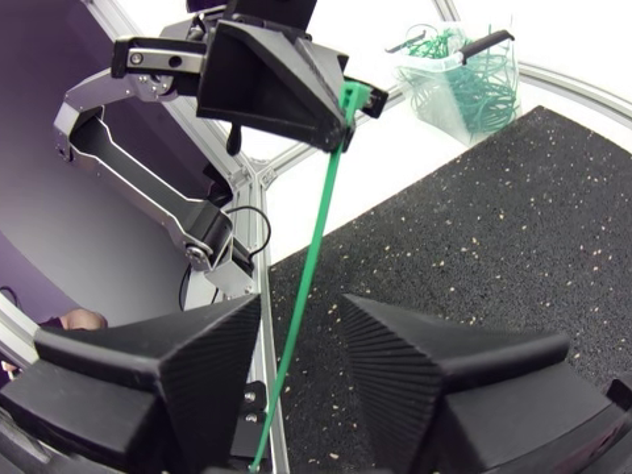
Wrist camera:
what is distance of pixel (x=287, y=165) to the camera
77.3 cm

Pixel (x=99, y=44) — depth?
177.8 cm

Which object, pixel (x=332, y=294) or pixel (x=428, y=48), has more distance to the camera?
Pixel (x=428, y=48)

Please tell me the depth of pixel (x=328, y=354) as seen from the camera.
33.5 cm

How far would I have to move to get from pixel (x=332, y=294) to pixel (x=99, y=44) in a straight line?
305.9 cm

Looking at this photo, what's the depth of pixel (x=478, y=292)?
28.4 cm

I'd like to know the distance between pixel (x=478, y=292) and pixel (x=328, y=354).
18.4 cm

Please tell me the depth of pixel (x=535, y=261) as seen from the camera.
26.3 cm

